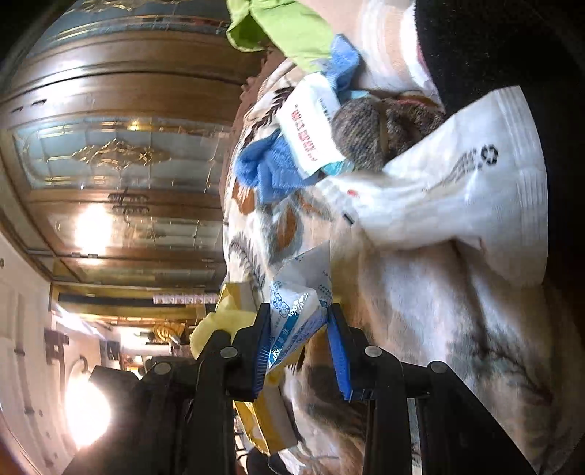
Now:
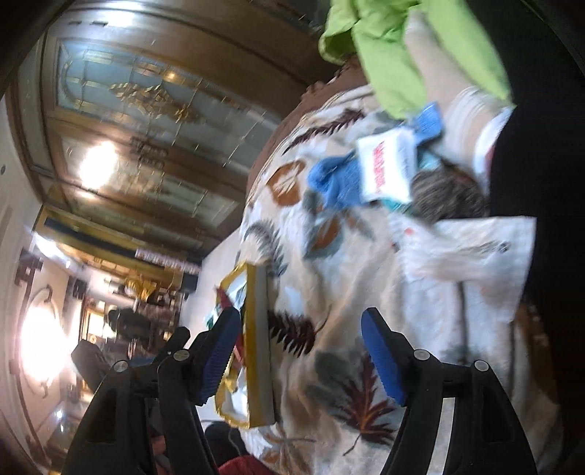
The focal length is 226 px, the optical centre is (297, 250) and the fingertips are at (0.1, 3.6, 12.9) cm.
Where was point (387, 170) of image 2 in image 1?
[310, 131]
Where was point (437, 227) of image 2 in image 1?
[387, 174]
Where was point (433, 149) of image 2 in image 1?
[361, 86]
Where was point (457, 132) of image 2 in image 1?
[376, 51]
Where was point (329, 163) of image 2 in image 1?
[250, 151]
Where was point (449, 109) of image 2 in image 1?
[357, 31]
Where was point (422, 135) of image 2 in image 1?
[335, 74]
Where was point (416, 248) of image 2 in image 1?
[370, 212]
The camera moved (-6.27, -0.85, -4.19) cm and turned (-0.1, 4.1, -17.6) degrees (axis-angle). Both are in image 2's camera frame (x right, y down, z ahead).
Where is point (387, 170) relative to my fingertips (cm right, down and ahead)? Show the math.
Same point in image 1: (310, 131)
Lens distortion: too large to triangulate
Depth by eye ≈ 19.1 cm
Right of the camera ≈ 8.5 cm
Down from the camera ≈ -7.6 cm
From the fingertips = (right, down, depth) − fingertips = (8.5, -7.6, 19.1) − (0.1, 3.6, 12.9) = (8.4, -11.2, 6.2) cm
Is that point where the fingertips would close? no
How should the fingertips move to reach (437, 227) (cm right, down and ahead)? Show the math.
Same point in image 1: (387, 174)
Lens distortion: too large to triangulate
Depth by eye ≈ 15.4 cm
Right of the camera ≈ 11.2 cm
Down from the camera ≈ -1.8 cm
From the fingertips = (right, down, depth) − fingertips = (11.2, -1.8, 15.4) − (0.1, 3.6, 12.9) = (11.1, -5.4, 2.5) cm
Is that point where the fingertips would close? no
